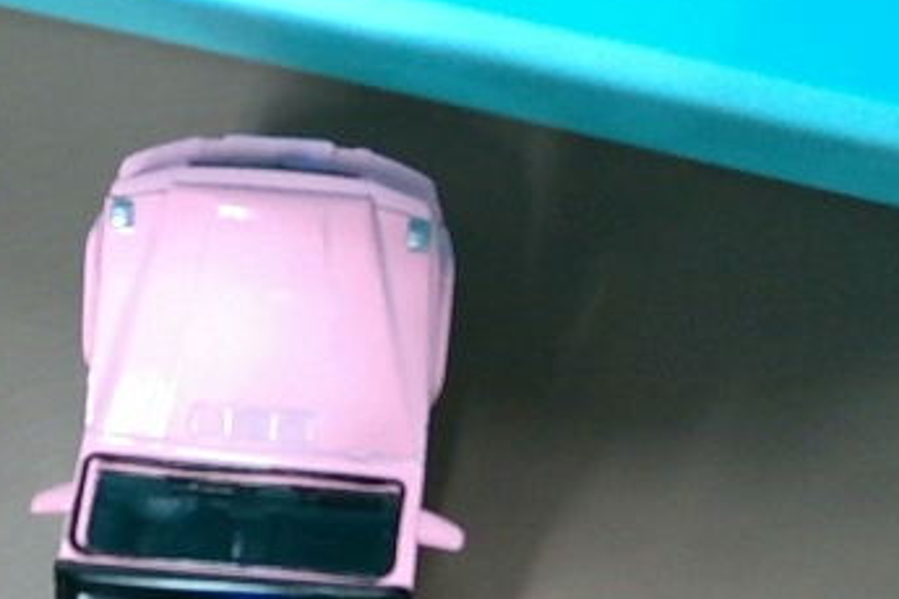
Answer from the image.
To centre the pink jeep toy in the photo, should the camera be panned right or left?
left
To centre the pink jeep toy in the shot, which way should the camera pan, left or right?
left
